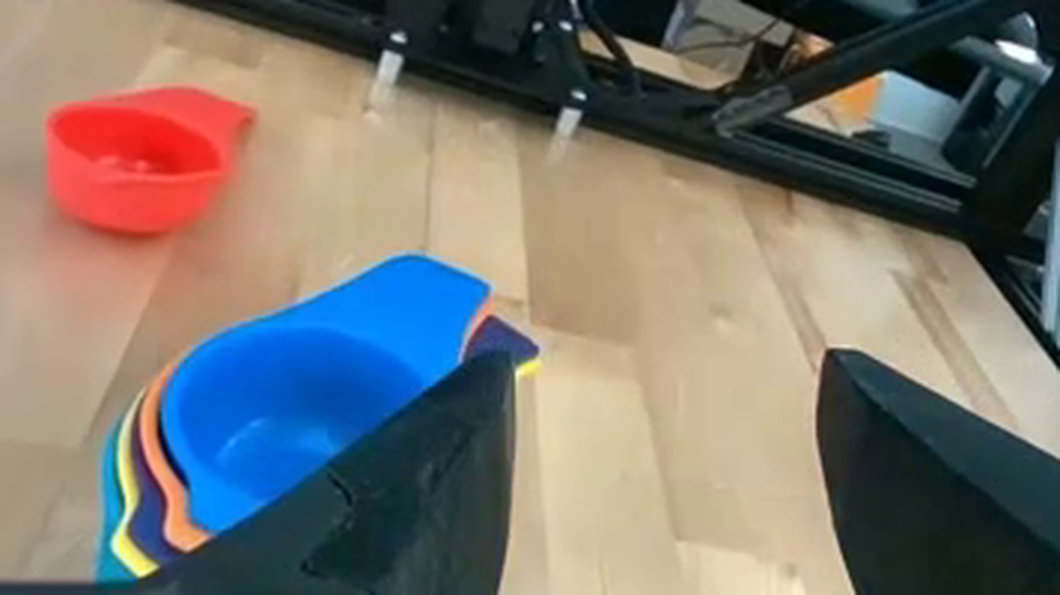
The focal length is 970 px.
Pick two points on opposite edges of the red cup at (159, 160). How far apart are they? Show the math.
Physical span ≈ 6.3 cm
Endpoints: (49, 160), (233, 160)
Span in the image = 233 − 49 = 184 px
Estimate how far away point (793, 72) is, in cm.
58.6
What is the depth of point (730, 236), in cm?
53.7
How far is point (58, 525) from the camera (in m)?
0.255
